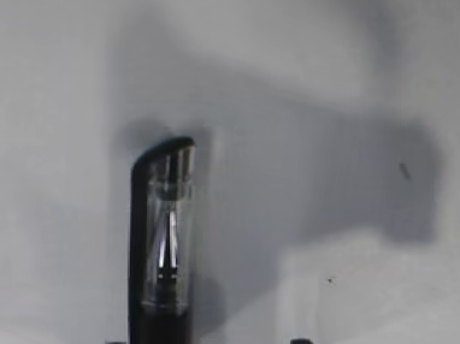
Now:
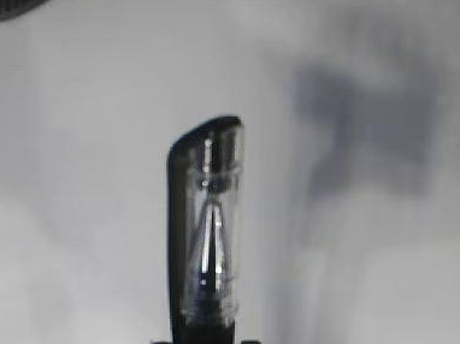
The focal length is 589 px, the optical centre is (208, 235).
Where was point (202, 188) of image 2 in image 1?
moved
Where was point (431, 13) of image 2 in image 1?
out of view
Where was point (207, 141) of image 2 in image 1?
moved
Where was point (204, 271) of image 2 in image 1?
moved
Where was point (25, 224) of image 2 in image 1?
out of view
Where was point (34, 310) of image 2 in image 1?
out of view
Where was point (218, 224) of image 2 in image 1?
moved
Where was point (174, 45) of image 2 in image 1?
out of view
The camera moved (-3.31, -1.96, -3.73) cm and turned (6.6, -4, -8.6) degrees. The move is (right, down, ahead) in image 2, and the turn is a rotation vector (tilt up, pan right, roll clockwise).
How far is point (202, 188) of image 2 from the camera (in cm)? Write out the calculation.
Same point in image 1: it moved, so can't triangulate
Estimated depth ≈ 9.8 cm
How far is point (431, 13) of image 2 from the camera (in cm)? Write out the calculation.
Same point in image 1: out of view, so can't triangulate
Estimated depth ≈ 14.2 cm
